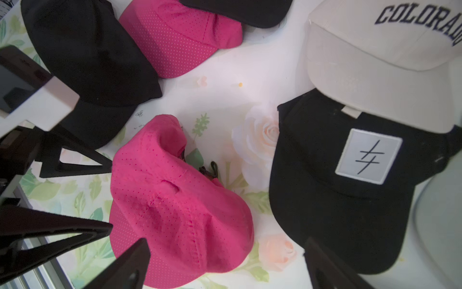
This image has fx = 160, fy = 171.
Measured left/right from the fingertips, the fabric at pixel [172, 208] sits 5.4 cm left.
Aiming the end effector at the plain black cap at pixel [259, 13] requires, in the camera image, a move up.
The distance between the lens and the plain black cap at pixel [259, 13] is 24.9 cm.
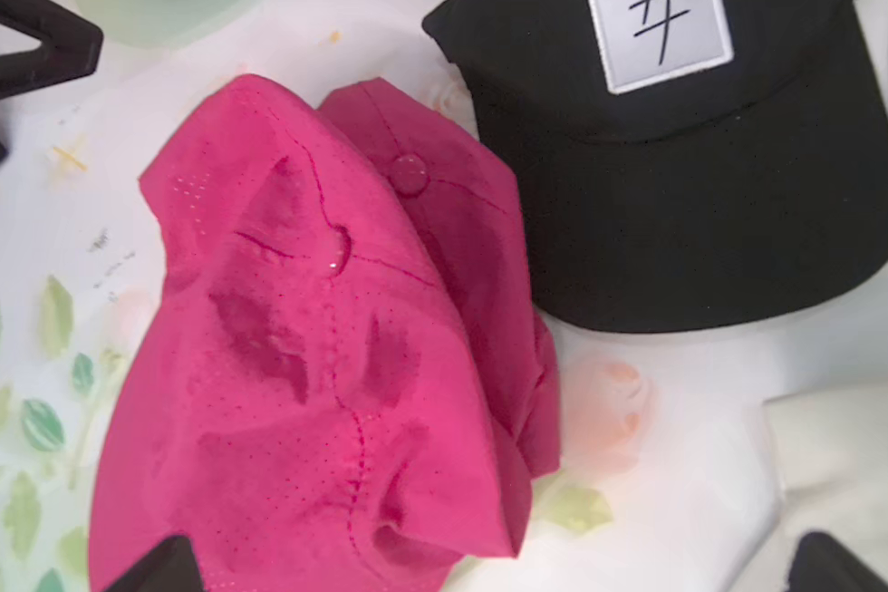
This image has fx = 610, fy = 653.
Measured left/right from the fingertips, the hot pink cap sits 5.0 cm left.
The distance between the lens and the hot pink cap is 18.4 cm.
